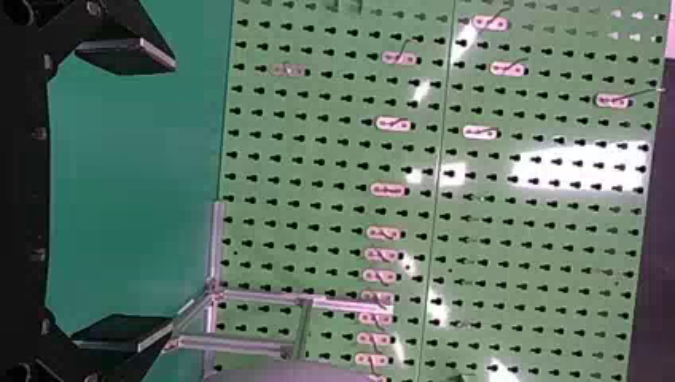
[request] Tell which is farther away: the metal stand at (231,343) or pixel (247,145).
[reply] pixel (247,145)
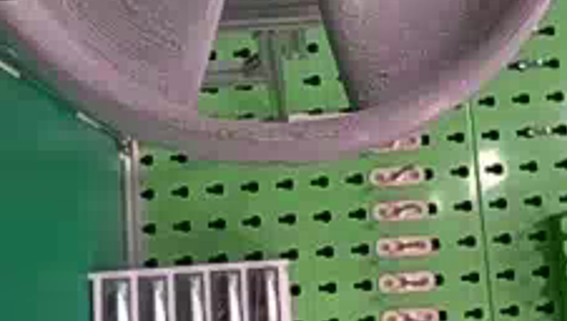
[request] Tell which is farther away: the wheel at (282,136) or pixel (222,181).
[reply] pixel (222,181)
